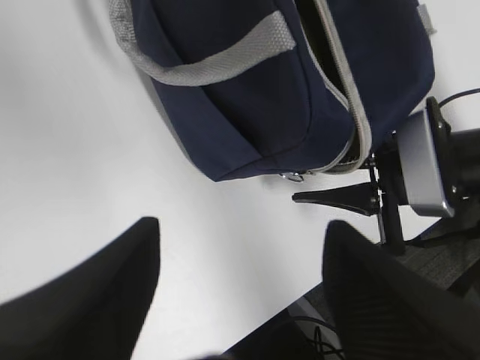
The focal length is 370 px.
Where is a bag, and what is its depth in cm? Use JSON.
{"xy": [272, 86], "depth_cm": 21.9}
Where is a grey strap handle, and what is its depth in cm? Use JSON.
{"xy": [268, 39], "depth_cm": 19.6}
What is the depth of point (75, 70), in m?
0.365
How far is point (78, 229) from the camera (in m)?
0.356
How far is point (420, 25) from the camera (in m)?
0.235
